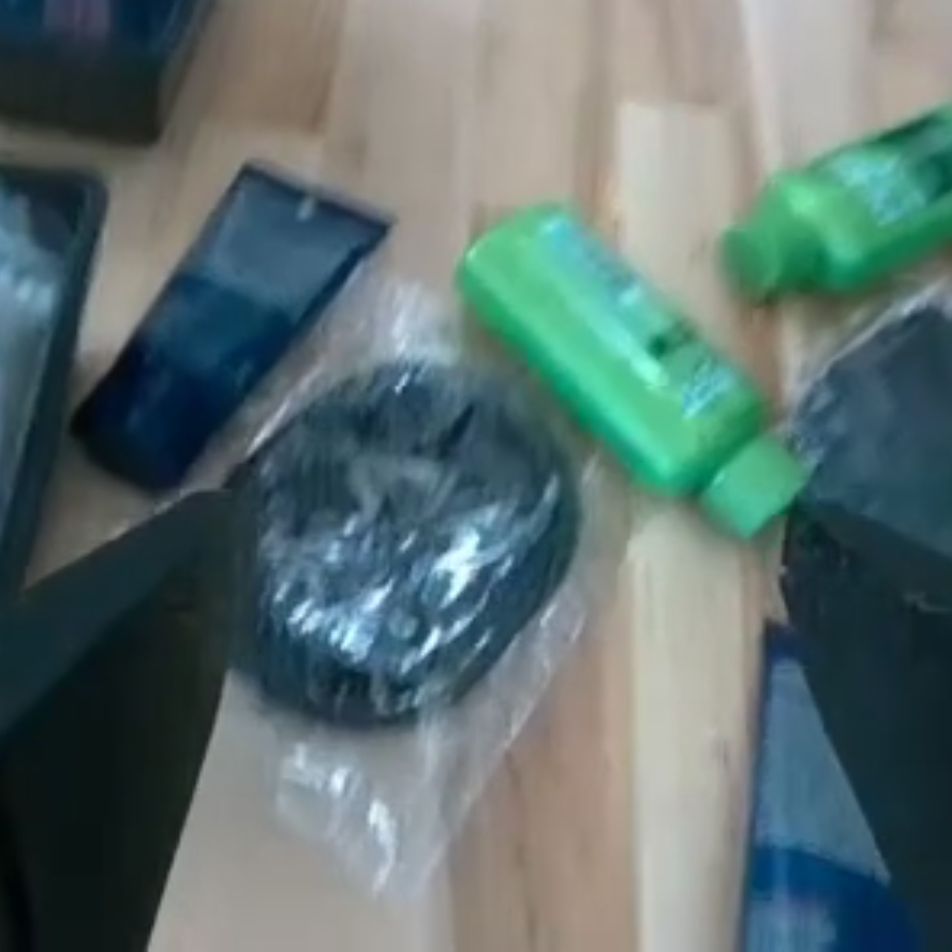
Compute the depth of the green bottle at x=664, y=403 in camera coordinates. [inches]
9.6 inches.

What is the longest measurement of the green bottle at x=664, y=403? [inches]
3.8 inches.

